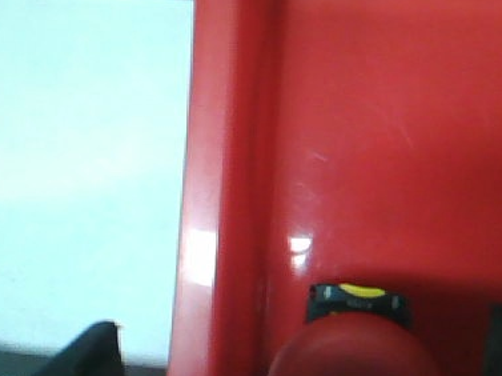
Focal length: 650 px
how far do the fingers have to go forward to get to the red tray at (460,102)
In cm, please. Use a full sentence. Depth-wise, along the approach, the red tray at (460,102) lies in front of the fingers by 11.7 cm.
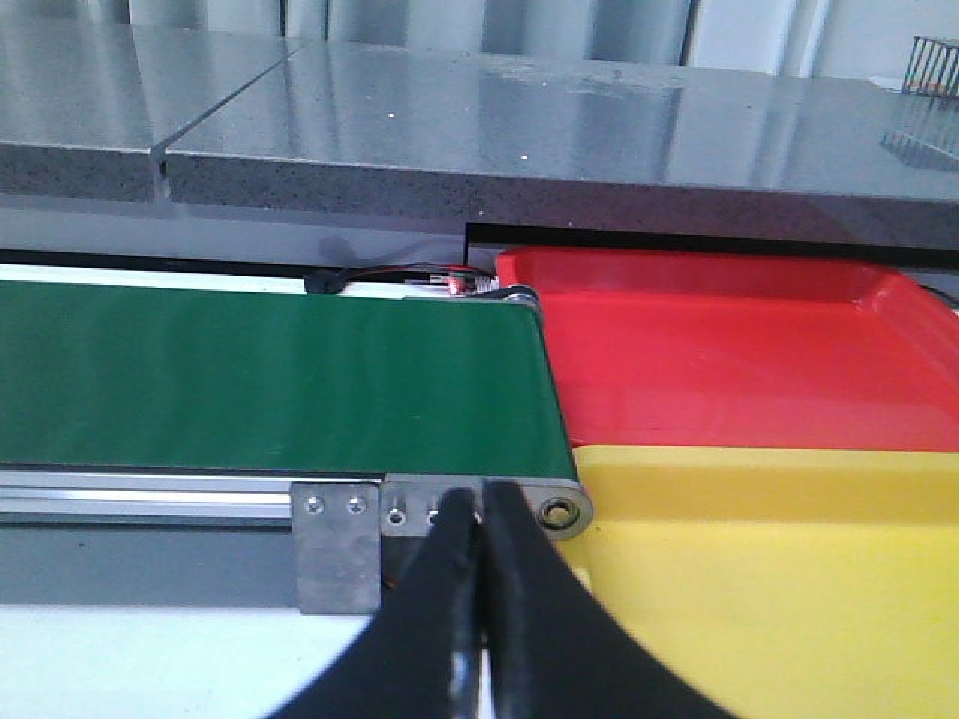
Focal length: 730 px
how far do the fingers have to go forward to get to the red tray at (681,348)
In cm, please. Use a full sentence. Depth-wise, along the approach, the red tray at (681,348) lies in front of the fingers by 39.6 cm.
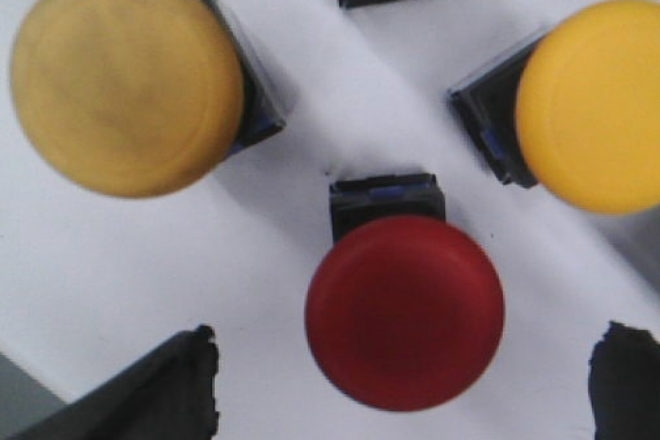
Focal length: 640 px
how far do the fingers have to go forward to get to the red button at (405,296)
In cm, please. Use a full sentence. Depth-wise, along the approach, the red button at (405,296) lies in front of the fingers by 1.1 cm.
